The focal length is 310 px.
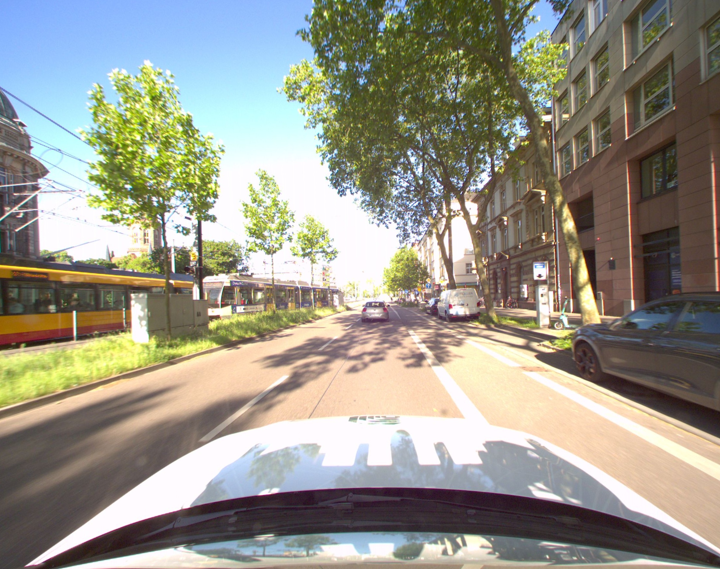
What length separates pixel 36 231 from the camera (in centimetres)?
3747

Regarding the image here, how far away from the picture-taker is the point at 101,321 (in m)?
15.1

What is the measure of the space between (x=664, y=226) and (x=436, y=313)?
14.5 meters

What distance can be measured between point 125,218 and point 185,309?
3.68 m

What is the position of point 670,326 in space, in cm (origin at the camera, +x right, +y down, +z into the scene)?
(395, 53, 386)

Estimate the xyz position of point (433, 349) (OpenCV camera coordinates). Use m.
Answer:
(2.13, 1.87, 8.92)

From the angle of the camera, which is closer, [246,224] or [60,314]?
[60,314]

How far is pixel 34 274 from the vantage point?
1248 centimetres

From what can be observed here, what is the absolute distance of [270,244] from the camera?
19048mm

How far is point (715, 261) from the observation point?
10.8 meters

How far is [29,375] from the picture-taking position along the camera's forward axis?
5.80 meters

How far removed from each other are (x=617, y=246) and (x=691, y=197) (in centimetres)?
416

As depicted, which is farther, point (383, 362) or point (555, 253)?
point (555, 253)

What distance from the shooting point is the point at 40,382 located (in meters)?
5.21

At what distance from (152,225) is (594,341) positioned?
12065mm

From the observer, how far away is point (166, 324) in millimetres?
9991

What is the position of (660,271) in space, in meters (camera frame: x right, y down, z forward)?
(13.47, -0.57, 13.68)

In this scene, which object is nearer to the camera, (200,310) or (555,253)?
(200,310)

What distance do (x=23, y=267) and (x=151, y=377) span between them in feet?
44.0

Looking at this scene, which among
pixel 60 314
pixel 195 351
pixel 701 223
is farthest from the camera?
pixel 60 314

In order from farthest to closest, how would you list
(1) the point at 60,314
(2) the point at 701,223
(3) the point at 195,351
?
(1) the point at 60,314 → (2) the point at 701,223 → (3) the point at 195,351

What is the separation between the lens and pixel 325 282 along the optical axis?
35253 mm

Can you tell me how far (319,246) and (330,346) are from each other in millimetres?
18017
